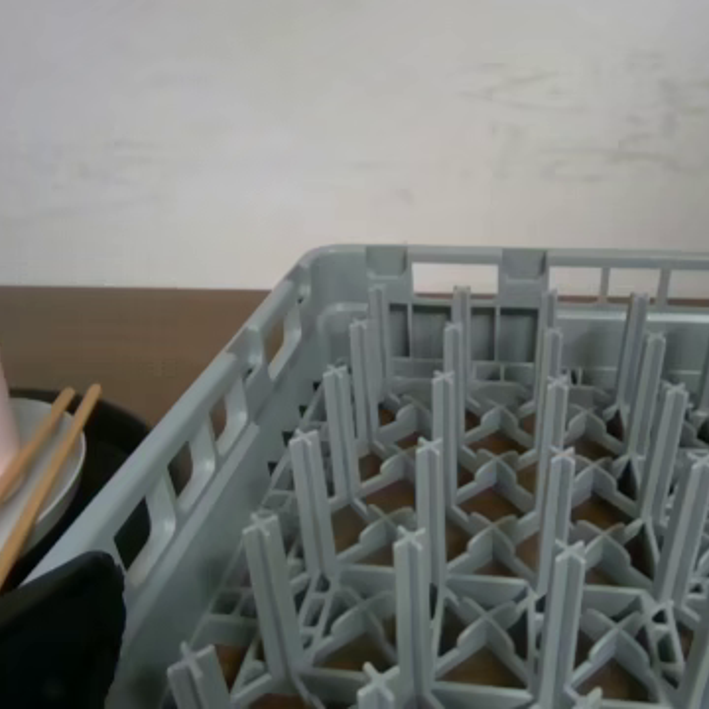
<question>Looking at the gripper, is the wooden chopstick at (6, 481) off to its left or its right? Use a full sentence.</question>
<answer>For alignment with the wooden chopstick at (6, 481), the direction of travel is left.</answer>
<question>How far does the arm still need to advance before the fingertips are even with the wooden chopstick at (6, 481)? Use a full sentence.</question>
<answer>The remaining forward travel before the fingers are even with the wooden chopstick at (6, 481) is 20.4 cm.</answer>
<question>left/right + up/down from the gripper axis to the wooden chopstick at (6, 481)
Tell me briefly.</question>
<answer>You'd move 22.2 cm to the left and 13.1 cm down.</answer>
